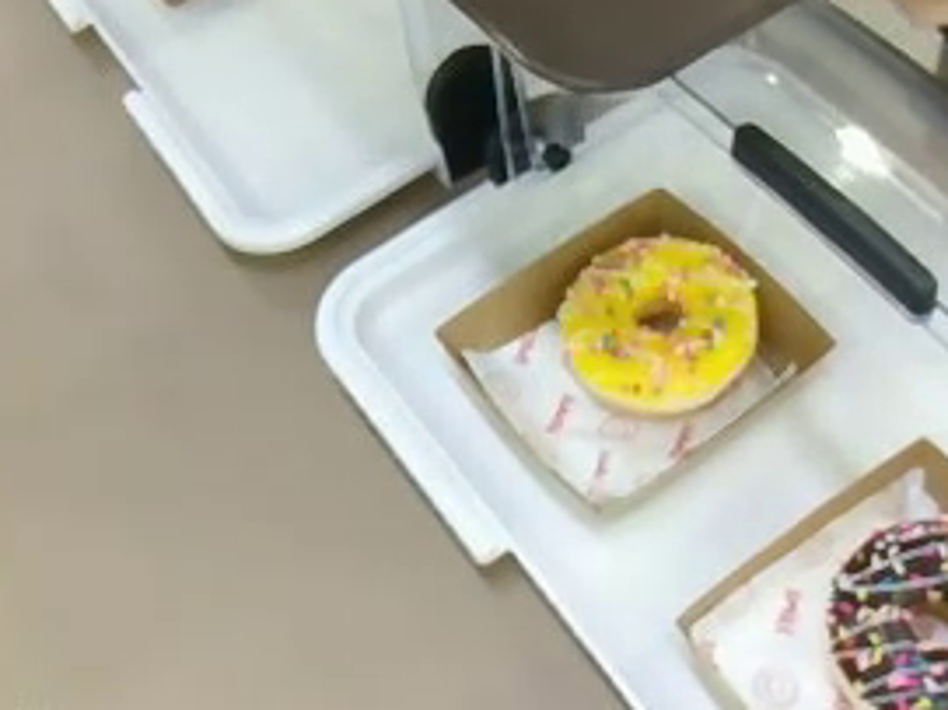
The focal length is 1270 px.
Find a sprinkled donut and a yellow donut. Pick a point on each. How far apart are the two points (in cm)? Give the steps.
Sprinkled donut: pixel (935, 603), depth ≈ 47.1 cm
Yellow donut: pixel (655, 323), depth ≈ 58.3 cm
Gap across the image ≈ 15.0 cm
Depth gap = 58.3 − 47.1 = 11.2 cm
Total distance = √(gap across the image² + depth gap²) = √(15.0² + 11.2²) = 18.7 cm
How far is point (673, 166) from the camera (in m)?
0.65
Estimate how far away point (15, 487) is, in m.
0.66
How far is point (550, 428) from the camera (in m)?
0.59
